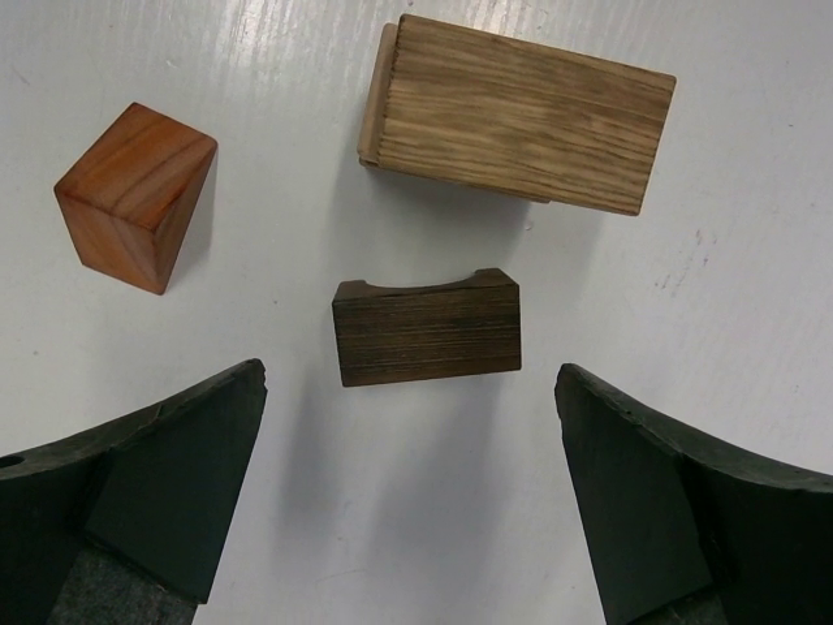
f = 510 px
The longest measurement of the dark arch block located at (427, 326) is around 5.9 centimeters.
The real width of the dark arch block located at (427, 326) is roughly 3.0 centimeters.
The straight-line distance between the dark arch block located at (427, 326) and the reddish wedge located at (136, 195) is 9.6 centimeters.
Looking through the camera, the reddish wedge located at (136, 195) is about 15.2 centimeters away.
